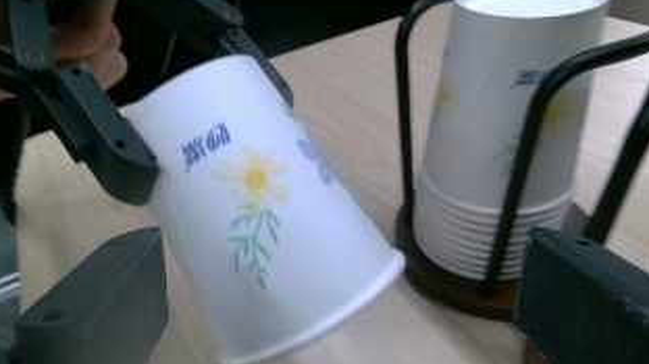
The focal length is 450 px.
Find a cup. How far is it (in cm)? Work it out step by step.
Position in the image: (283, 254)
Edges: (191, 68), (324, 333)
Size in the image = sqrt((324 - 191)**2 + (333 - 68)**2) = 297 px
Physical size ~ 8.3 cm
Depth = focal length * physical size / size in the image = 450 * 8.3 / 297 = 12.6 cm
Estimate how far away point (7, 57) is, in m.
0.131
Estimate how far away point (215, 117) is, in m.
0.127
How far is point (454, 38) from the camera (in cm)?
17.6
